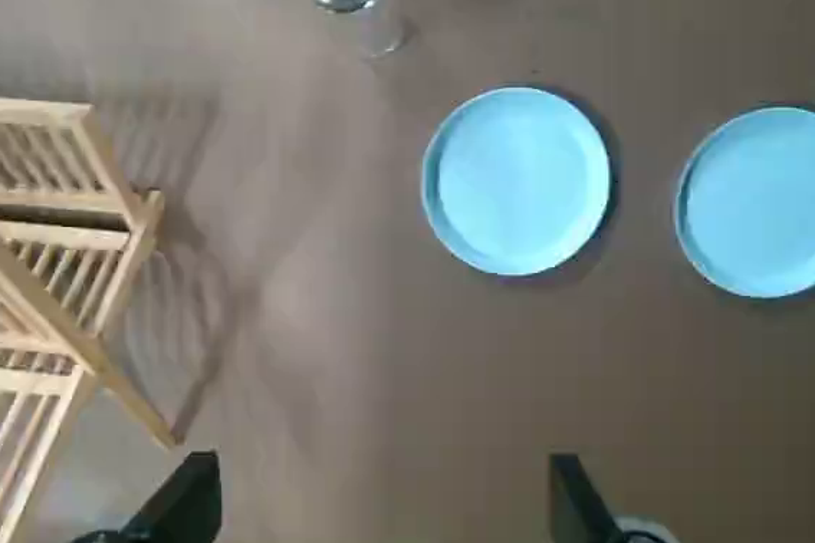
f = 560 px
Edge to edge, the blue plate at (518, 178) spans 18.5 centimeters.
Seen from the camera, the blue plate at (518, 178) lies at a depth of 56.7 centimeters.
